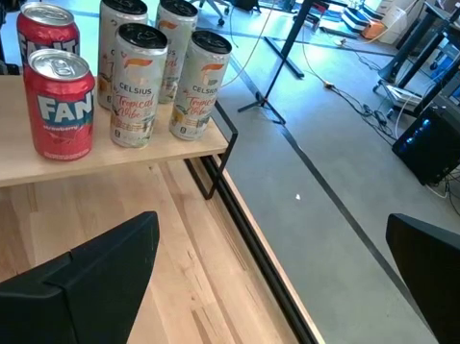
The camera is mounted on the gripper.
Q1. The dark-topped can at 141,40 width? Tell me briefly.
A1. Width-wise, the dark-topped can at 141,40 comes in at 5.3 cm.

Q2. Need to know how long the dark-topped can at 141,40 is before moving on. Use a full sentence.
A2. A ruler laid along the dark-topped can at 141,40 would read about 15.9 cm.

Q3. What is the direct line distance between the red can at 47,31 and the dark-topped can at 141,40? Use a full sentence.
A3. A string stretched from the red can at 47,31 to the dark-topped can at 141,40 would measure 12.0 cm.

